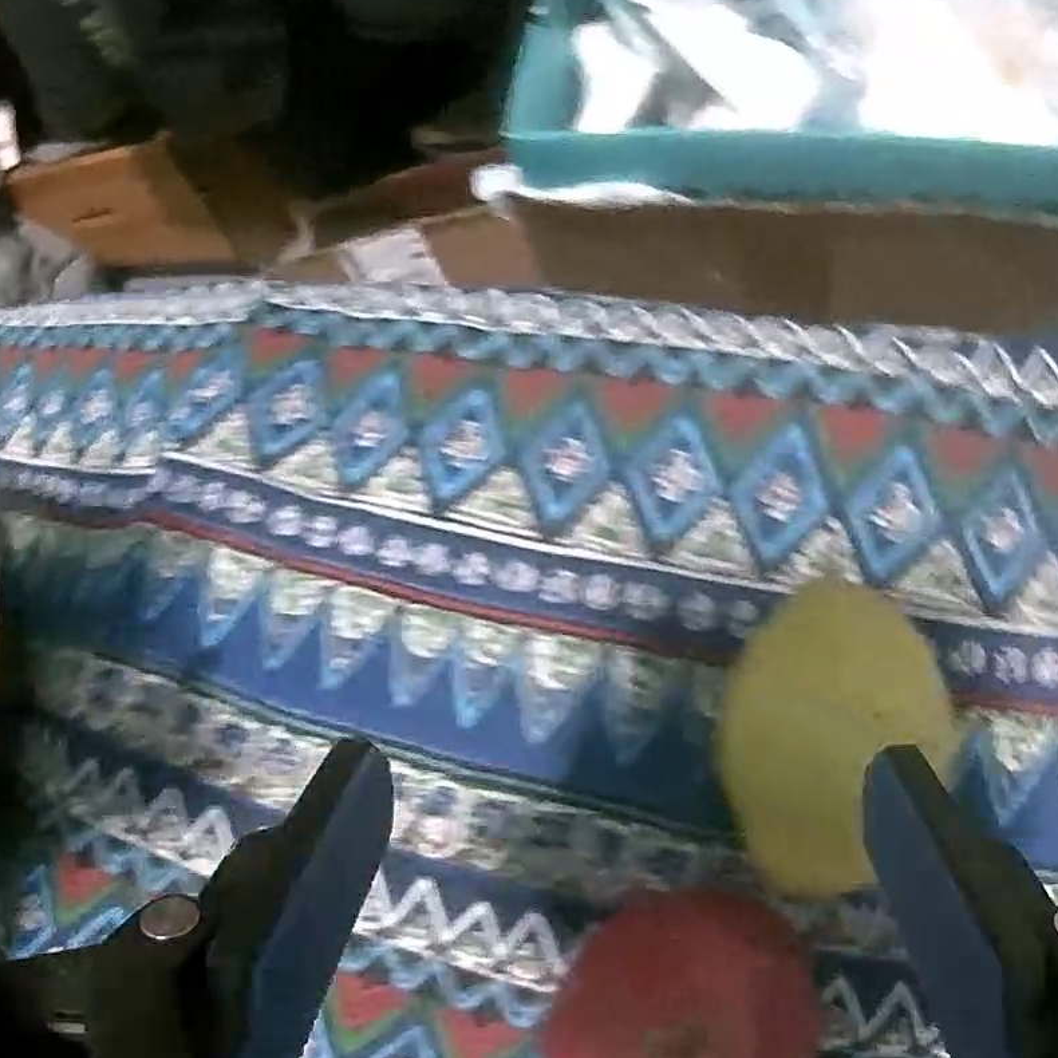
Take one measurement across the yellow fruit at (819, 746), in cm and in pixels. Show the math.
Actual size ≈ 7.0 cm
Edge pixels: (748, 851), (906, 619)
Apparent size = sqrt((906 - 748)^2 + (851 - 619)^2) = 281 px
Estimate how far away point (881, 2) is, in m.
0.350
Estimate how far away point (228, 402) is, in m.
0.281
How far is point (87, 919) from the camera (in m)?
0.213
